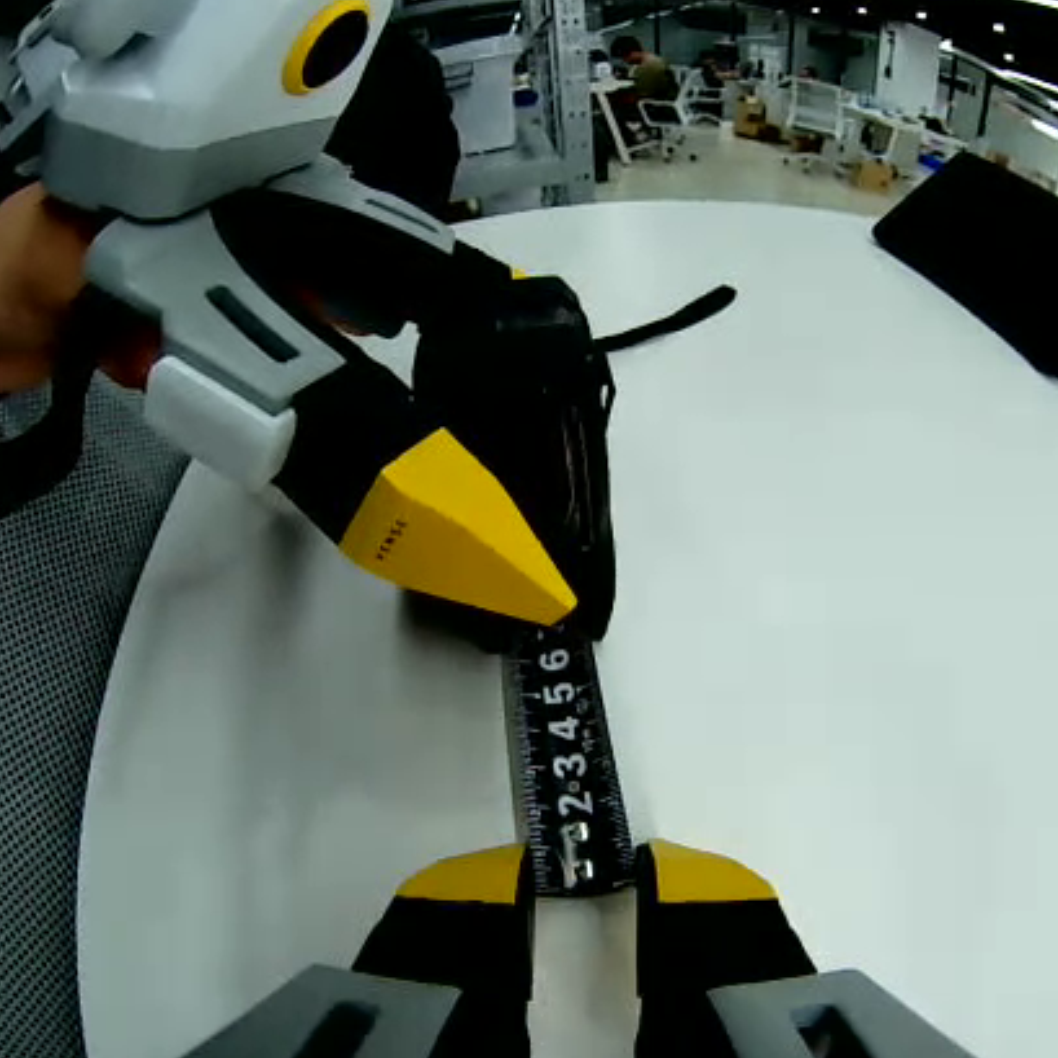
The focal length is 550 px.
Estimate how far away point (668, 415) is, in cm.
22.7
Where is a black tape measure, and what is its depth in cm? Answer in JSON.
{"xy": [578, 836], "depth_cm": 10.8}
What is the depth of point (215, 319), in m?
0.08
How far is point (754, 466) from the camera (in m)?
0.20
